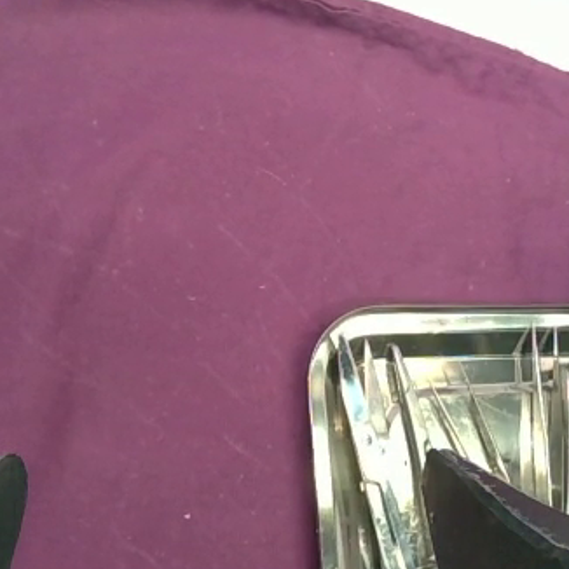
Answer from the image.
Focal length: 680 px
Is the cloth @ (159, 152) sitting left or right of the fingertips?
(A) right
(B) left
B
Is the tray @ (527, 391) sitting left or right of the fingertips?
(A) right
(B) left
A
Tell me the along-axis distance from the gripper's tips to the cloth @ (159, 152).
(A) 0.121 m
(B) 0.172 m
B
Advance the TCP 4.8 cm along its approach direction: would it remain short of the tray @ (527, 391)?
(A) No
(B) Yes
B
